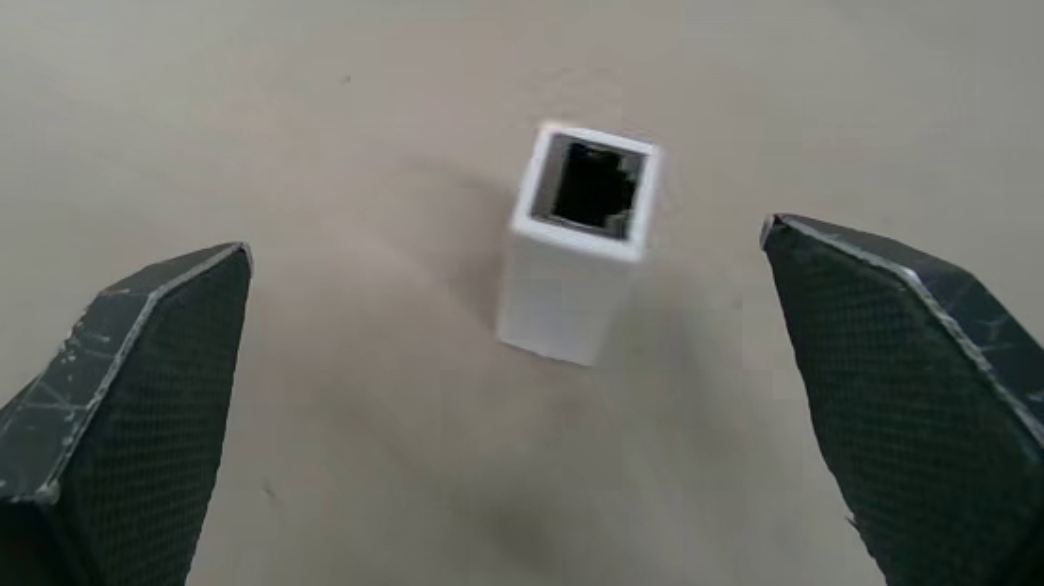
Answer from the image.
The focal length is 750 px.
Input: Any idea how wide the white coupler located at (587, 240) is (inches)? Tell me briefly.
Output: Around 0.7 inches across.
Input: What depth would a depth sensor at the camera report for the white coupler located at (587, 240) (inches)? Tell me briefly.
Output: Roughly 3.8 inches.
